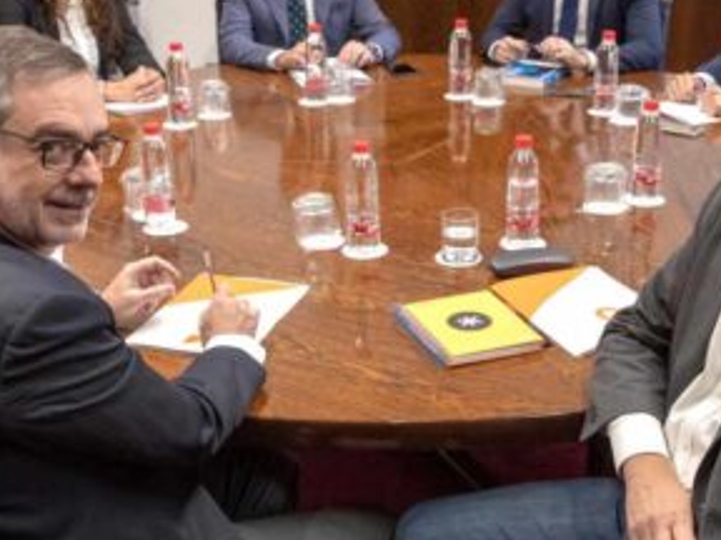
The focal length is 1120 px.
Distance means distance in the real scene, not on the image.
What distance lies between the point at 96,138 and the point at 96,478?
1.35 ft

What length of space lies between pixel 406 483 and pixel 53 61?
149 cm

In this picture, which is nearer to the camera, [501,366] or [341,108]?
[501,366]

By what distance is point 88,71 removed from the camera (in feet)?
4.63

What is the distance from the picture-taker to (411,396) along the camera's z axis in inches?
59.1

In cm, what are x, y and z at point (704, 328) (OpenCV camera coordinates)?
(46, 8, 150)

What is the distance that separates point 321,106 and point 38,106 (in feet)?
5.55

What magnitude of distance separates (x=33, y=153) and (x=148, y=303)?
0.44 metres

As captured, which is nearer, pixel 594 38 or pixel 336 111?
pixel 336 111

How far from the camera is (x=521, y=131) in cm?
272

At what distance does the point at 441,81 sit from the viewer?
328 centimetres

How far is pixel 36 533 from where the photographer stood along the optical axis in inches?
50.0

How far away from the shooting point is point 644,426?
1.49 meters

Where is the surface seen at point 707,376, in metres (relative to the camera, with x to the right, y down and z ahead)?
(0.46, 0.14, 1.50)

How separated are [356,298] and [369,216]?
225 mm

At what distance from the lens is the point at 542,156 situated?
250 cm

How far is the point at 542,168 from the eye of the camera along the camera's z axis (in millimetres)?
2410

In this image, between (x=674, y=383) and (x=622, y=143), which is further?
(x=622, y=143)

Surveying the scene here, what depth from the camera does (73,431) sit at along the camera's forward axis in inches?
48.2

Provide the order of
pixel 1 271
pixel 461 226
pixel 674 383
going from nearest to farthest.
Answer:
pixel 1 271 → pixel 674 383 → pixel 461 226

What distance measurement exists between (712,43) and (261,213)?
3.18 m

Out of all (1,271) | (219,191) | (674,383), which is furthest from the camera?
(219,191)

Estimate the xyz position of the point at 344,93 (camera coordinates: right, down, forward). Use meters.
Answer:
(-0.04, -0.49, 3.08)
